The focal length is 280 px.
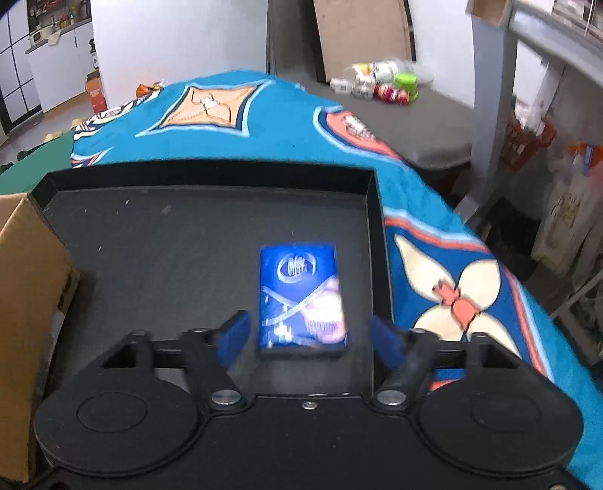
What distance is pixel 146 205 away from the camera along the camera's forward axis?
0.808ft

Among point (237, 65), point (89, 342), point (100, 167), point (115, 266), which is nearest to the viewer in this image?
point (89, 342)

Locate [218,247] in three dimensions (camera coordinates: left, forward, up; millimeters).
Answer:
(73, 219, 1)

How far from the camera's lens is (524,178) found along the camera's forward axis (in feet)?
1.77

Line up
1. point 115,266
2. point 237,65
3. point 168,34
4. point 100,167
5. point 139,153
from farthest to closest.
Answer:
point 237,65
point 168,34
point 139,153
point 100,167
point 115,266

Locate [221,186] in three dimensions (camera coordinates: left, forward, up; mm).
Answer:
(86, 260, 60)

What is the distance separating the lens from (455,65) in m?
0.57

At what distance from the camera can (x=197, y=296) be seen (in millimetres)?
191

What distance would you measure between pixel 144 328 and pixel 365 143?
302 mm

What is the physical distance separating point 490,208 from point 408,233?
48.6 centimetres

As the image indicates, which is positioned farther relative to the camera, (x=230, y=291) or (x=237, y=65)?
(x=237, y=65)

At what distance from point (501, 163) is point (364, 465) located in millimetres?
514

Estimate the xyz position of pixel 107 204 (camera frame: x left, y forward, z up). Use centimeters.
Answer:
(22.1, 24.7, 4.7)

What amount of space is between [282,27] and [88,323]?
0.66 meters

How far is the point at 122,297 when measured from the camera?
0.18 metres

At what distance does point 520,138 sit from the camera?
33.2cm

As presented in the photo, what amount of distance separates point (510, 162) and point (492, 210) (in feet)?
0.70

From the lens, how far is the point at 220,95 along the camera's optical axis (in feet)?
1.36

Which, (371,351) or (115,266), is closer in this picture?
(371,351)

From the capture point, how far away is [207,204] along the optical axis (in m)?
0.25

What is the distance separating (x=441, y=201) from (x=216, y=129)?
29.9cm

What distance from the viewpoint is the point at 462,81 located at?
57.9cm

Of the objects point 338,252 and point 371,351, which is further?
point 338,252
